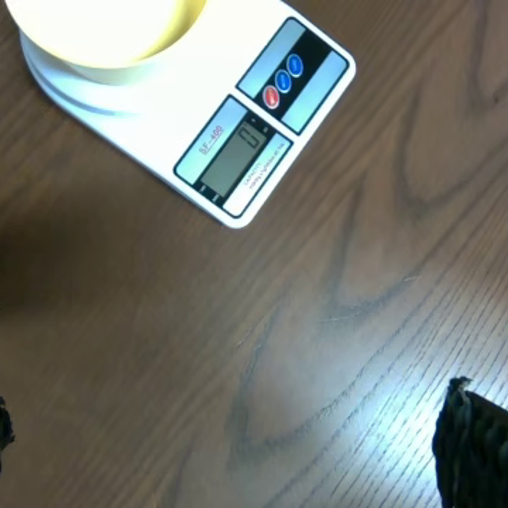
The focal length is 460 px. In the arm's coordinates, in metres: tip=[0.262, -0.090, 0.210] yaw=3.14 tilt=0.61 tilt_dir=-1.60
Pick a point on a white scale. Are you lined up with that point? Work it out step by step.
White scale: pixel (216, 119)
Spot straight below the gripper: (217, 353)
Gap right in the picture ≈ -0.002 m
Gap up in the picture ≈ 0.155 m
Picture right, in the arm's axes = (cos(yaw), sin(yaw)) = (cos(3.14), sin(3.14)) = (-1.000, 0.002)
Picture up, in the arm's axes = (-sin(yaw), cos(yaw)) = (-0.002, -1.000)
Move = gap right · picture right + gap up · picture up = -0.002 · (-1.000, 0.002) + 0.155 · (-0.002, -1.000) = (0.002, -0.155) m
Goal = tip + move = (0.262, -0.090) + (0.002, -0.155) = (0.264, -0.245) m
Length of the move = √(0.002² + (-0.155)²) = 0.155 m
Lined up (within 0.02 m)? 0.155 ≥ 0.02, so no
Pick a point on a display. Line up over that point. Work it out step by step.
Display: pixel (244, 146)
Spot straight below the gripper: (217, 353)
Gap right in the picture ≈ 0.017 m
Gap up in the picture ≈ 0.138 m
Picture right, in the arm's axes = (cos(yaw), sin(yaw)) = (cos(3.14), sin(3.14)) = (-1.000, 0.002)
Picture up, in the arm's axes = (-sin(yaw), cos(yaw)) = (-0.002, -1.000)
Move = gap right · picture right + gap up · picture up = 0.017 · (-1.000, 0.002) + 0.138 · (-0.002, -1.000) = (-0.017, -0.138) m
Goal = tip + move = (0.262, -0.090) + (-0.017, -0.138) = (0.245, -0.228) m
Length of the move = √((-0.017)² + (-0.138)²) = 0.139 m
Already lined up (within 0.02 m)? 0.139 ≥ 0.02, so no
